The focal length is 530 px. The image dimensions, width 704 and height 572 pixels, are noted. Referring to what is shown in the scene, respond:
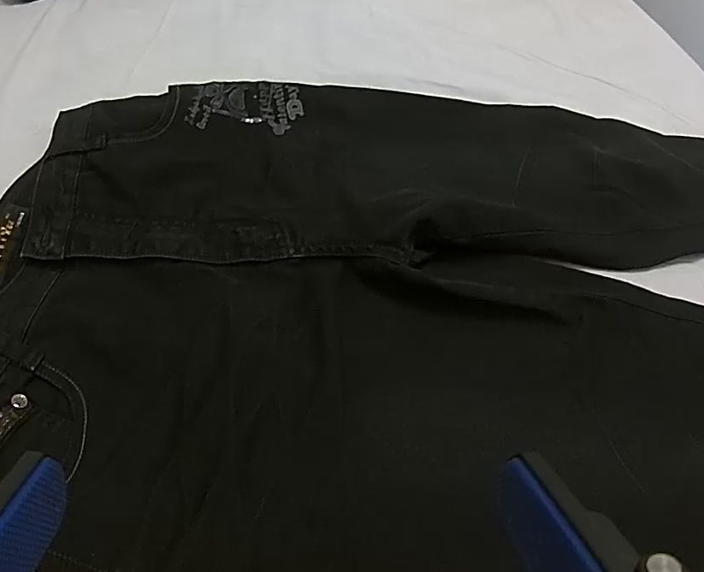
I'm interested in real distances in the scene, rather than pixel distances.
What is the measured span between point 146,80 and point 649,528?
1.917ft

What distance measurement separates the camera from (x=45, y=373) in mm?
264

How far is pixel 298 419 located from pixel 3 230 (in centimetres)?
24.5

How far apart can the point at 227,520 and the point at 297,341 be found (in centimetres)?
11.3

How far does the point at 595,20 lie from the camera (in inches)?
31.05

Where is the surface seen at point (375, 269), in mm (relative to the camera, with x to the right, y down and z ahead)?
(15, -11, 351)

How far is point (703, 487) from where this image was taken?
0.274m

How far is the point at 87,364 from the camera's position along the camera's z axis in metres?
0.274

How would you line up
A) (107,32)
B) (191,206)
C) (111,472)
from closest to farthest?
(111,472) < (191,206) < (107,32)

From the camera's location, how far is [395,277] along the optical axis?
35.0 centimetres

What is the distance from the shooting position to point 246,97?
45.9 centimetres

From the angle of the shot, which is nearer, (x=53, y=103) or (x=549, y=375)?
(x=549, y=375)

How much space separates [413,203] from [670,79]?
0.605 m

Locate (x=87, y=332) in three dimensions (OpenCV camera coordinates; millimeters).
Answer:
(-157, 28, 287)

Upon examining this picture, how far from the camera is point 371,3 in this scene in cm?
68.8

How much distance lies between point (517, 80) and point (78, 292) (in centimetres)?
52.5

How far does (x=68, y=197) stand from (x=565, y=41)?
714 millimetres

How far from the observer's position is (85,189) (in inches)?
13.74

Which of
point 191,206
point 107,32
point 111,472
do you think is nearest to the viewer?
point 111,472

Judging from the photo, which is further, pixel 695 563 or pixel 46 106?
pixel 46 106

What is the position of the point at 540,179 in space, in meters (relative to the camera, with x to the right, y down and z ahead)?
(0.168, -0.094, 0.442)

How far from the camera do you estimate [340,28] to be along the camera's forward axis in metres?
0.615

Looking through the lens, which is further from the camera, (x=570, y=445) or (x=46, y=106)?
(x=46, y=106)
